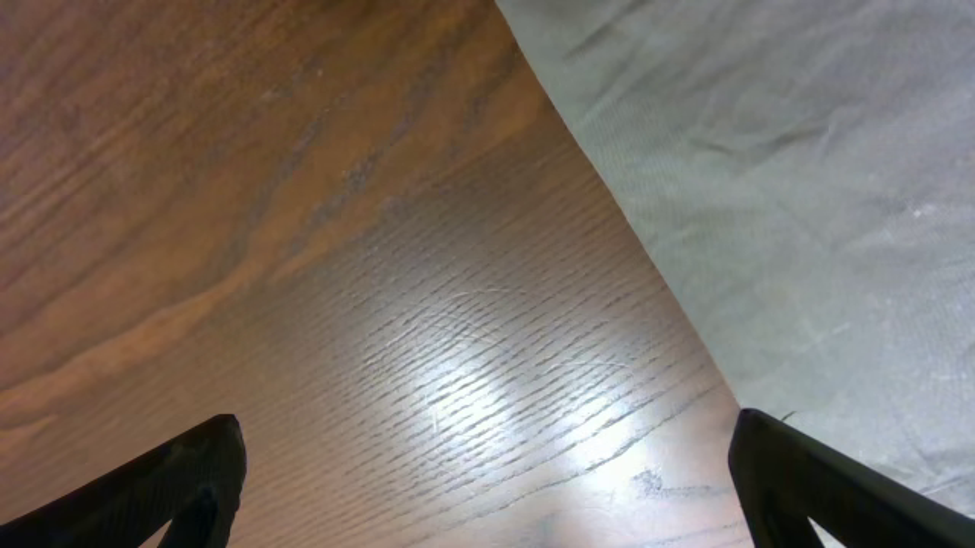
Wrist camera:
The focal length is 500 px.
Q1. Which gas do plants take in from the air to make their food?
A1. Carbon dioxide

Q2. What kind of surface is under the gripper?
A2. It is a brown wooden surface with visible grain.

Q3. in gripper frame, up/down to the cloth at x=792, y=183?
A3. 2.1 cm up.

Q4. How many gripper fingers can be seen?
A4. Two gripper fingers can be seen.

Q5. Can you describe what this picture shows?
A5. Two dark gripper fingers reach in from the bottom corners over a shiny brown wooden surface, with a plain greyish cloth lying on the right.

